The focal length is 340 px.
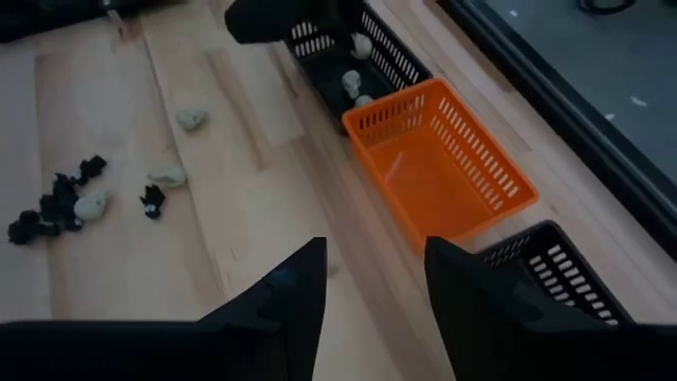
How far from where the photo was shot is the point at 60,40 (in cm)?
44.5

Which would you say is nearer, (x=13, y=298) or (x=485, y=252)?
(x=485, y=252)

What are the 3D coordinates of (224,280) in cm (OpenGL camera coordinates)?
(-10.3, -7.9, -30.7)

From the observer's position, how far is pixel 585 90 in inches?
59.41

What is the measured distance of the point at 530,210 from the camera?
0.342 metres

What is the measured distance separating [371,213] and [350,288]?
2.98 inches

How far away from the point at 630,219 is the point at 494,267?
0.161m

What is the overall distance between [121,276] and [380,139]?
0.922 ft

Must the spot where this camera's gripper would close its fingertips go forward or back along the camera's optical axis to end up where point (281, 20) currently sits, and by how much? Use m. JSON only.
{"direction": "forward", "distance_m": 0.141}

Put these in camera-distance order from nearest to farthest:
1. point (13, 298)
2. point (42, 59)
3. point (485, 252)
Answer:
point (485, 252)
point (13, 298)
point (42, 59)

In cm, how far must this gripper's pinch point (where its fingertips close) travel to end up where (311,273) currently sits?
3.4

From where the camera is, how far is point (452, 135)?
0.353 meters

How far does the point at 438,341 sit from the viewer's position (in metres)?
0.286

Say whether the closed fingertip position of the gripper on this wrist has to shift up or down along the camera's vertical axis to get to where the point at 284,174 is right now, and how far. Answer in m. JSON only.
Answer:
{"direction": "up", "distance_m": 0.038}

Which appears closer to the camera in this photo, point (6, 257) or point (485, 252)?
point (485, 252)

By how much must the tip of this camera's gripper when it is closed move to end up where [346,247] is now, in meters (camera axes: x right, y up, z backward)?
(-0.005, -0.032, -0.213)

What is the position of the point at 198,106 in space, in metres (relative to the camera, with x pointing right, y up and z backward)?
(-0.165, 0.101, -0.397)

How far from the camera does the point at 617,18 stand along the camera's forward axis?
1734mm

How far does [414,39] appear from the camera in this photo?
0.452 metres

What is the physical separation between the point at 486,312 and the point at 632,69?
208.1cm

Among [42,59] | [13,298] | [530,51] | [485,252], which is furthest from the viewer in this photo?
[530,51]

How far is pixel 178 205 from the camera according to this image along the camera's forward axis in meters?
0.339

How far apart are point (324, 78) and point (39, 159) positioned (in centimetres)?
32.2

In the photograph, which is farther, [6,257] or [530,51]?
[530,51]

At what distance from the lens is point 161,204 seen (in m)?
0.337

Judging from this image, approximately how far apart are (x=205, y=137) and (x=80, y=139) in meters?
0.138

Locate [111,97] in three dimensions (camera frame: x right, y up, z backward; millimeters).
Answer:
(-270, 112, -402)
